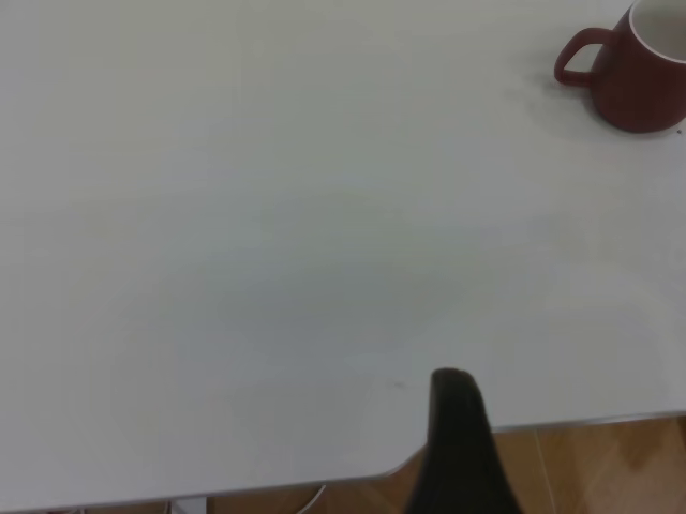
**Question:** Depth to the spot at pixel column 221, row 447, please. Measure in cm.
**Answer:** It's about 46.0 cm away.

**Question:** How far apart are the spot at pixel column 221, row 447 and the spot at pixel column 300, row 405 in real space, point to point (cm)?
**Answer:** About 6.1 cm apart.

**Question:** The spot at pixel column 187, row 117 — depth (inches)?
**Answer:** Roughly 22.9 in.

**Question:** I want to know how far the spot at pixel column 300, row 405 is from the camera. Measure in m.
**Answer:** That's 0.473 m.

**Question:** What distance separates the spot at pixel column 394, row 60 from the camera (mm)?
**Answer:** It's roughly 613 mm from the lens.

